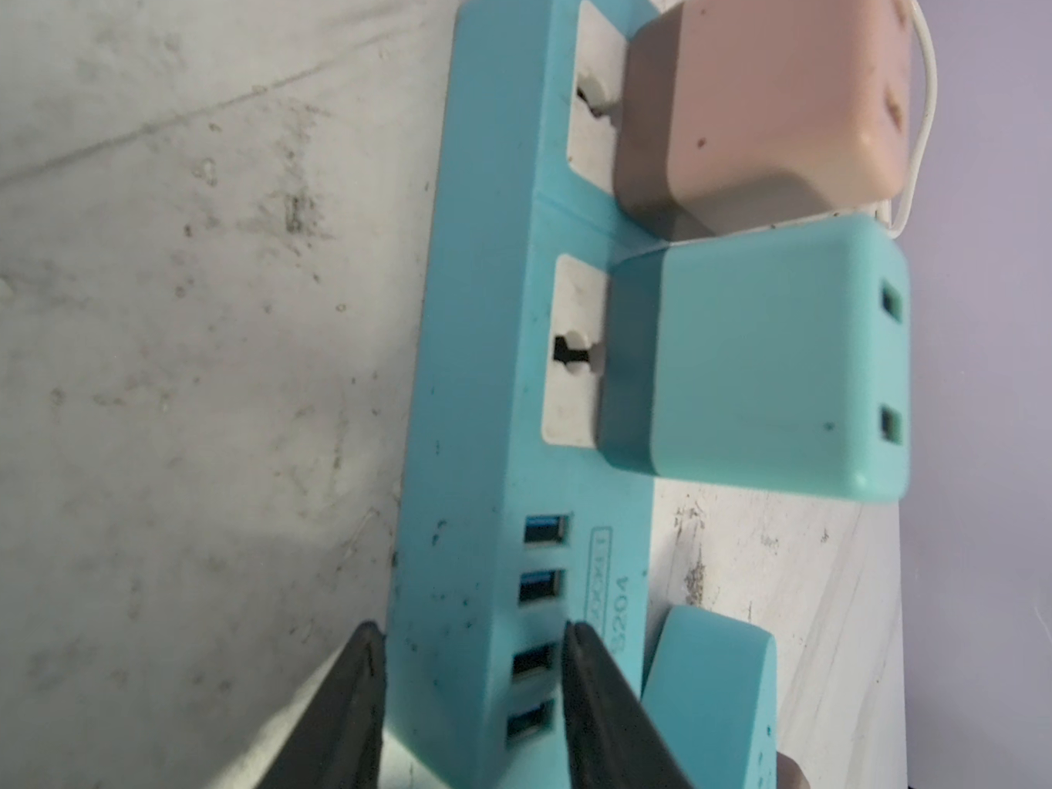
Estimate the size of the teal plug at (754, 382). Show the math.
True span ≈ 3.9 cm
Opposite edges: (753, 487), (756, 234)
Span in pixels = √((756 - 753)² + (487 - 234)²) = 253 px
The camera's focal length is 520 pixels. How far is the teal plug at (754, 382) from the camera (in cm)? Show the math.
Depth = focal length × true span / span in pixels = 520 × 3.9 / 253 = 8.0 cm
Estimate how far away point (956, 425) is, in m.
0.446
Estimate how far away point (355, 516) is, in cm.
10.4
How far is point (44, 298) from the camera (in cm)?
7.3
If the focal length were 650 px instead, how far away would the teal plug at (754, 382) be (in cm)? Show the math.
Depth = focal length × true span / span in pixels = 650 × 3.9 / 253 = 10.0 cm
